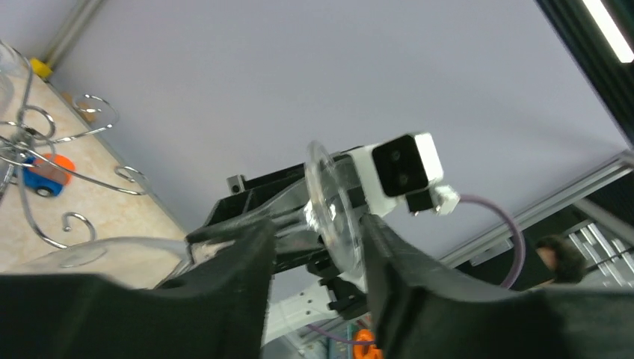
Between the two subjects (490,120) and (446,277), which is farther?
(490,120)

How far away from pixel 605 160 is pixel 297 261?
2.551 ft

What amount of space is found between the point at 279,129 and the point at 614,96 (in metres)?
2.978

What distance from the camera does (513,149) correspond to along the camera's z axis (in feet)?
2.317

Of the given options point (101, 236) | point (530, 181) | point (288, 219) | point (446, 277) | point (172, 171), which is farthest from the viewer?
point (172, 171)

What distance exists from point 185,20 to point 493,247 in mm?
948

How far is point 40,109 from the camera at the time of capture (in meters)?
0.703

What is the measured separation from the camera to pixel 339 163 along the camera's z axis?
231 millimetres

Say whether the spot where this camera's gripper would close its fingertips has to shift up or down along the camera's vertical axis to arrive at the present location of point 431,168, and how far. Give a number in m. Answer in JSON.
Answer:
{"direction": "up", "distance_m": 0.027}

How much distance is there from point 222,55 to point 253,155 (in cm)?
25.0

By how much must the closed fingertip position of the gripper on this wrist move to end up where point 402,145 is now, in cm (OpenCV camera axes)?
(5.8, -4.4, 8.4)

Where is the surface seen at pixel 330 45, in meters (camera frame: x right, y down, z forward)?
(0.017, -0.296, 0.711)

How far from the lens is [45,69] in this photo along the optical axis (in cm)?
79.8

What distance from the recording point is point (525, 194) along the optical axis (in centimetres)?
73.5

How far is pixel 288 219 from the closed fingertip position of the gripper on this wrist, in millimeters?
52

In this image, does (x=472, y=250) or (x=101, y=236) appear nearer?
(x=101, y=236)

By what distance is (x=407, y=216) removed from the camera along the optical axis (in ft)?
2.623

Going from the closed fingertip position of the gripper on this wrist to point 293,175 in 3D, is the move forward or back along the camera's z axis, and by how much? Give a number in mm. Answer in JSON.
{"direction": "forward", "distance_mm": 84}

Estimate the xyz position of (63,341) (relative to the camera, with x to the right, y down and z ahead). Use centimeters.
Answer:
(-2.6, 1.6, 3.2)

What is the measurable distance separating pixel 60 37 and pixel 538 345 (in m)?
1.074

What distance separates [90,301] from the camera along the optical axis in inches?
1.37

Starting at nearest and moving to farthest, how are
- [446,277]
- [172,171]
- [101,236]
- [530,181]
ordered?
[446,277] < [101,236] < [530,181] < [172,171]

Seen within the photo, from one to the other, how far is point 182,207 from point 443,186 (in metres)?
0.825

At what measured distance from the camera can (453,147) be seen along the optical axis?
0.729 m

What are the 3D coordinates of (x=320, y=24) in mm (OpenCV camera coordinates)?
(-4, -338, 700)

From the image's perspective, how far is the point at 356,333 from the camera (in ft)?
3.482
